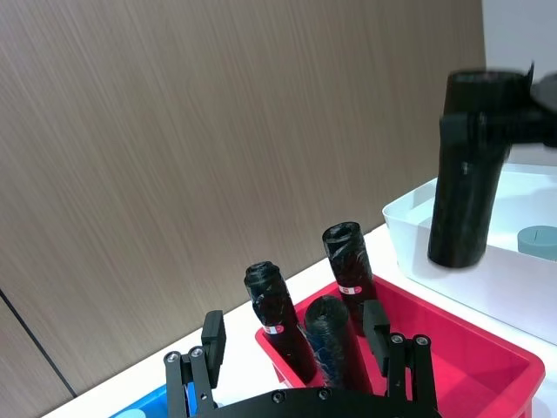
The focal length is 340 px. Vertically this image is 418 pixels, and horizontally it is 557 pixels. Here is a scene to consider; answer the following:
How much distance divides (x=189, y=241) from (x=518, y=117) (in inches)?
18.09

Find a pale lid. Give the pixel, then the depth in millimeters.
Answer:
(537, 241), 404 millimeters

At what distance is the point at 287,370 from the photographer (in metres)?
0.346

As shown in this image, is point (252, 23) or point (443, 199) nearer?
point (443, 199)

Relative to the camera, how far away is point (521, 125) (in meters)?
0.212

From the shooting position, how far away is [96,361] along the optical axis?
20.17 inches

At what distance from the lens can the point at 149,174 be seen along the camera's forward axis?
1.648ft

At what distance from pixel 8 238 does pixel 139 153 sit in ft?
0.644

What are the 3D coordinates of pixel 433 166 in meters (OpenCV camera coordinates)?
(0.350, -0.086, 0.776)

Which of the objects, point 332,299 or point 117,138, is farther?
point 117,138

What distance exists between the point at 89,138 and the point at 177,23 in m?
0.204

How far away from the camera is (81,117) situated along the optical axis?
45.1cm

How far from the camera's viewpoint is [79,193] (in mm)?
465

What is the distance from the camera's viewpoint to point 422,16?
2.238ft

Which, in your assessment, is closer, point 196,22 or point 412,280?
point 196,22

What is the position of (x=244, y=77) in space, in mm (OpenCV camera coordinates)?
(-57, -200, 541)

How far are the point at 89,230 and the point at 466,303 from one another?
1.712 ft

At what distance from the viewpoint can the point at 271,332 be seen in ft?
1.240
